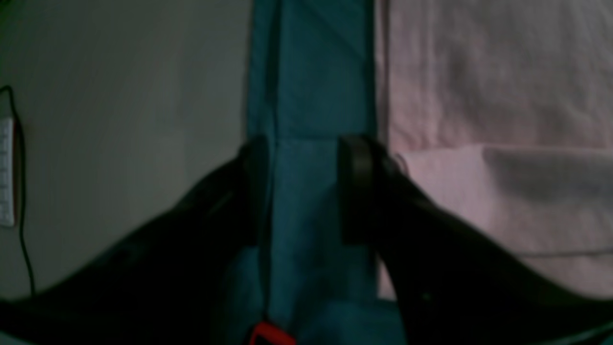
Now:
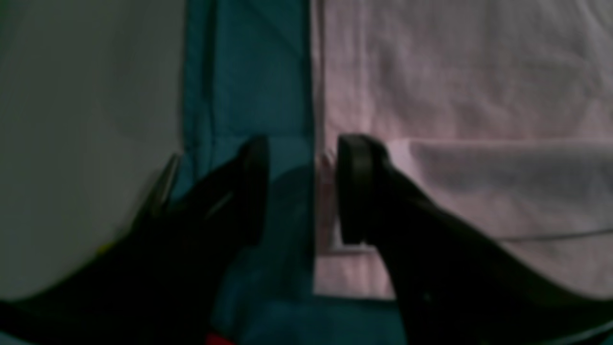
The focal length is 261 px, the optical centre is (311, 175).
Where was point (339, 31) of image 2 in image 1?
[405, 34]
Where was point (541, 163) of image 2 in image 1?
out of view
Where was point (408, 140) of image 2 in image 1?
[481, 145]
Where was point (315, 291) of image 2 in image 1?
[379, 294]
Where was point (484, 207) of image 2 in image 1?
[566, 219]
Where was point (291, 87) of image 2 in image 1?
[354, 91]
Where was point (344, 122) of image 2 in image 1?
[409, 127]
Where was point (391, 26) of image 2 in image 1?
[461, 26]
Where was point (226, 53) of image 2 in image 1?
[289, 58]
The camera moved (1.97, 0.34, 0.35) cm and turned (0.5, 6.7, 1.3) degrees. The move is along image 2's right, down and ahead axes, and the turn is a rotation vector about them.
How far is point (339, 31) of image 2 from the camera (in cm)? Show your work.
Same point in image 1: (405, 34)
Lens distortion: small
With the camera's turn undone = (405, 34) rotated by (-0.5, -6.7, -1.3) degrees = (368, 40)
Disparity in x = 368 - 339 = 29 px
Pixels from centre = 368 - 311 = 57 px
Depth = (focal length * move right - pixels from centre * move ahead) / disparity = (261 * 1.97 - 57 * 0.35) / 29 = (514.17 - 19.95) / 29 = 494.22 / 29 = 17.0 cm
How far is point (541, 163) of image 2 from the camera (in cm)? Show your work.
Same point in image 1: out of view, so can't triangulate
Depth: about 13.5 cm
